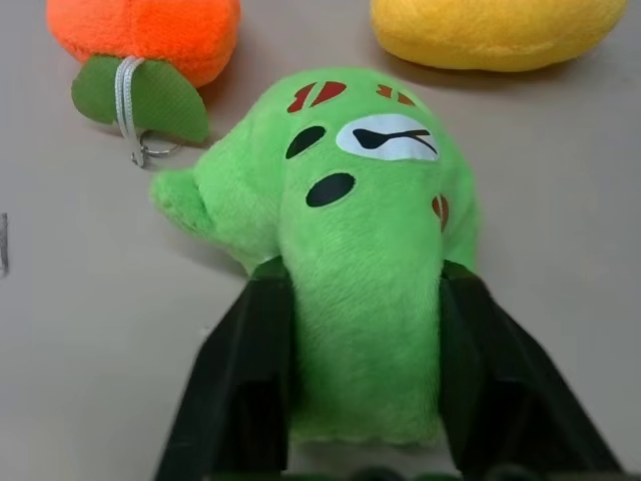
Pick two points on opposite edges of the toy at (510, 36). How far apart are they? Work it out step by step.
Real span ≈ 9.3 cm
Edge pixels: (376, 36), (604, 36)
Span in pixels = 604 − 376 = 228 px
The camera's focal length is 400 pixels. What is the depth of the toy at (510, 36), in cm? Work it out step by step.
Depth = focal length × real span ÷ span in pixels = 400 × 9.3 ÷ 228 = 16.3 cm
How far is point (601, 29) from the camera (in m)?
0.155
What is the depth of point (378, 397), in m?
0.076
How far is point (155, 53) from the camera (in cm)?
13.6
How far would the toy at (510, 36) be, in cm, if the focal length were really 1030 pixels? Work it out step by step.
Depth = focal length × real span ÷ span in pixels = 1030 × 9.3 ÷ 228 = 42.0 cm
